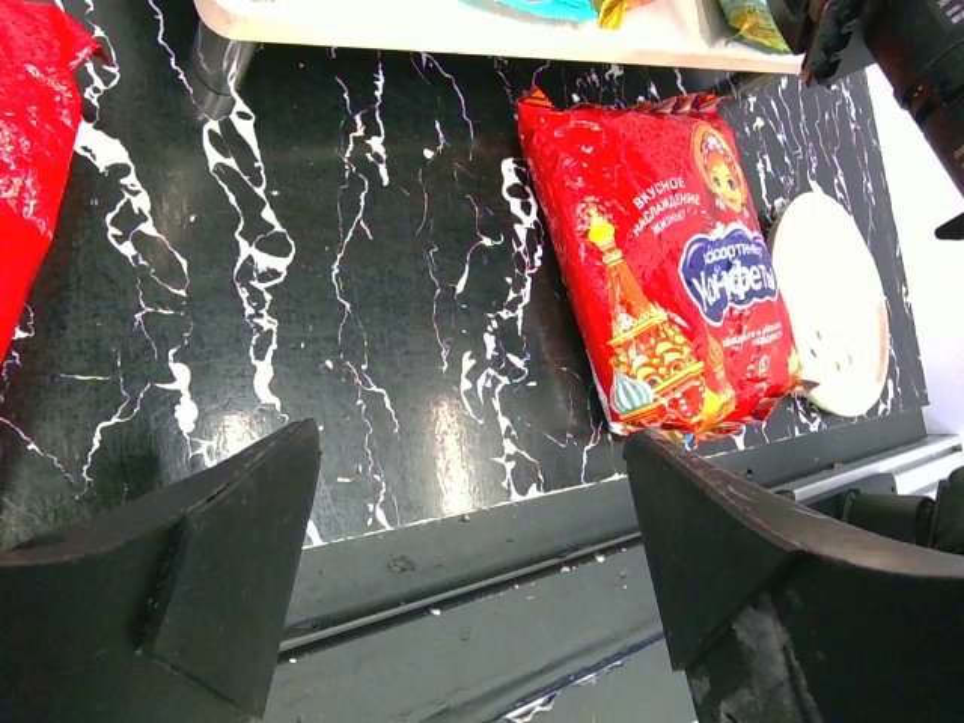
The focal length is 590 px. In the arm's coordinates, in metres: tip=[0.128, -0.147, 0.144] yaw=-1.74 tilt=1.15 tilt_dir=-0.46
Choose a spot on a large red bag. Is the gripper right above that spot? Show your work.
Large red bag: at (640, 187)
Spot straight below the gripper: (308, 456)
Offset right in the image ≈ 0.172 m
Offset up in the image ≈ 0.163 m
Image right, in the arm's axes = (cos(yaw), sin(yaw)) = (cos(-1.74), sin(-1.74)) = (-0.168, -0.986)
Image up, in the arm's axes = (-sin(yaw), cos(yaw)) = (0.986, -0.168)
Move = offset right · image right + offset up · image up = 0.172 · (-0.168, -0.986) + 0.163 · (0.986, -0.168) = (0.132, -0.197) m
Target = tip + move = (0.128, -0.147) + (0.132, -0.197) = (0.260, -0.344) m
Length of the move = √(0.132² + (-0.197)²) = 0.237 m
Lined up (within 0.02 m)? 0.237 ≥ 0.02, so no
